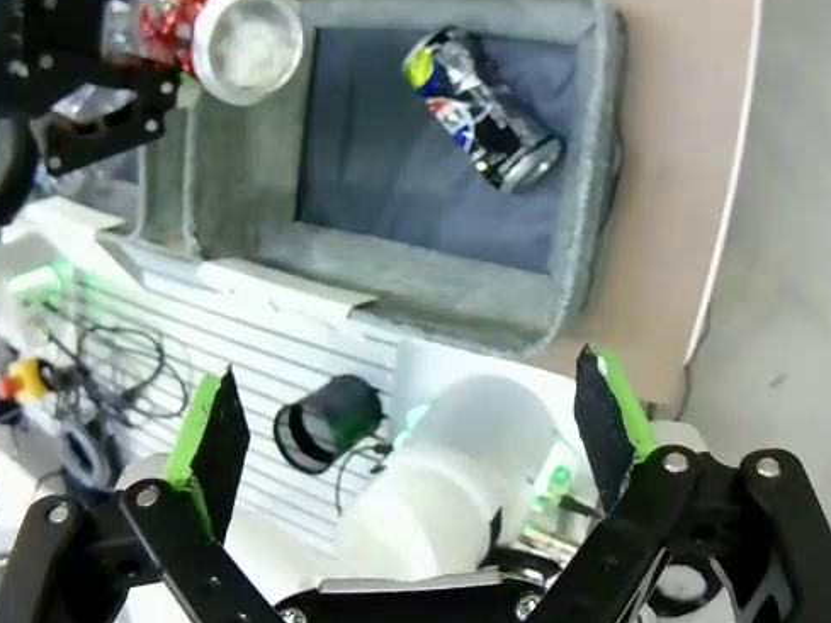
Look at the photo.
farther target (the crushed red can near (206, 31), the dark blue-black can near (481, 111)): The dark blue-black can
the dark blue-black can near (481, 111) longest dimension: 0.12 metres
